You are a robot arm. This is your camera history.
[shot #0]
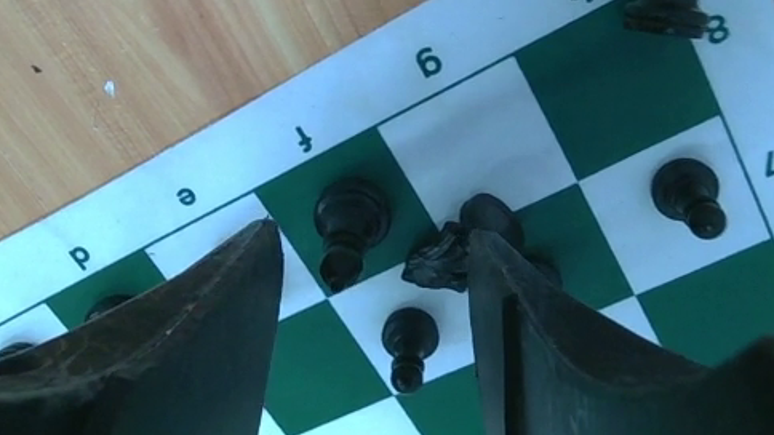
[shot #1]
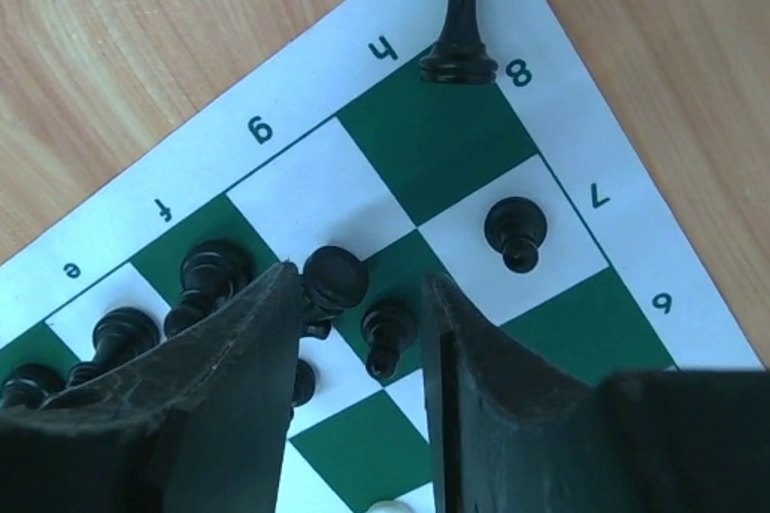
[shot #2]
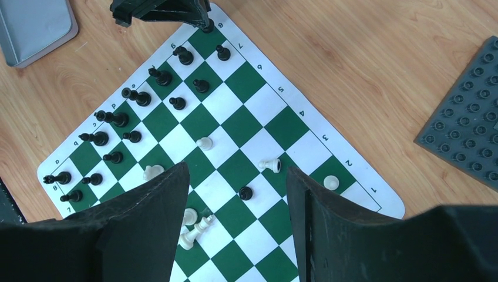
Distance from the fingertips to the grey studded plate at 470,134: 249 mm.
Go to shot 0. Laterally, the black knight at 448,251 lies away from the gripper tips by 18 mm right.
